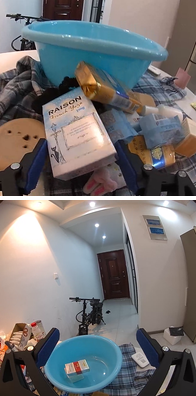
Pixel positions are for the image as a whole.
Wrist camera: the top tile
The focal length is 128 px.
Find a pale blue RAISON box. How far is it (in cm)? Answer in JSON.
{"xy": [77, 133], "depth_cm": 10.9}
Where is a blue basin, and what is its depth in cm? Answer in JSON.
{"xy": [97, 57], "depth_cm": 14.6}
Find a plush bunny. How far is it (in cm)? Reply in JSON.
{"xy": [102, 183], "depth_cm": 11.4}
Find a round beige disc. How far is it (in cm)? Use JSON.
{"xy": [12, 142], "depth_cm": 12.5}
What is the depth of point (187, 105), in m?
0.280
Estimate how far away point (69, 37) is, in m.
0.122
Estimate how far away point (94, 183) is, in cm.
11.8
